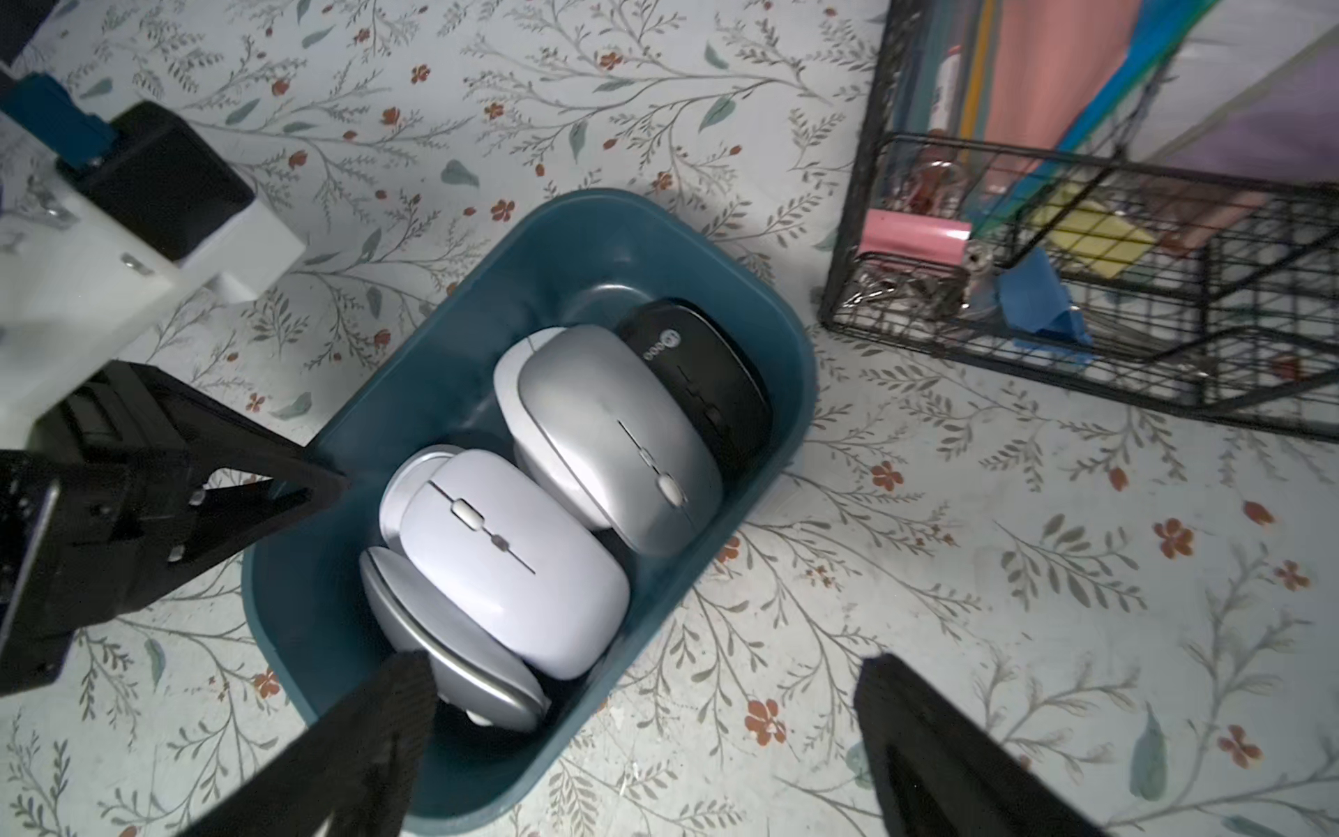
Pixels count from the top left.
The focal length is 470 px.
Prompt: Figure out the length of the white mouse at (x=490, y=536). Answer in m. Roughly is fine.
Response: around 0.10 m

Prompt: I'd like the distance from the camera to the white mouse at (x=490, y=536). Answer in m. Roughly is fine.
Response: around 0.20 m

